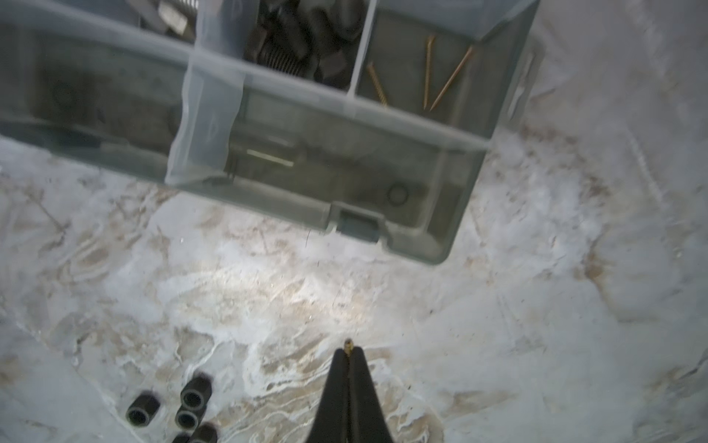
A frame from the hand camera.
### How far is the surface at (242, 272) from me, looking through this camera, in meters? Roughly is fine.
Somewhere near 0.20 meters.

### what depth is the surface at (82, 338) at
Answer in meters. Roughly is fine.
Roughly 0.21 meters.

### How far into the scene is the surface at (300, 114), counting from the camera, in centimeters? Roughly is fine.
Maybe 17 centimeters.

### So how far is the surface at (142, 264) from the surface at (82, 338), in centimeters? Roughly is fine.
Roughly 9 centimeters.

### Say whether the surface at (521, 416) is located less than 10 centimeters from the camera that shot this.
No.

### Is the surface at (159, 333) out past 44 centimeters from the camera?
No.

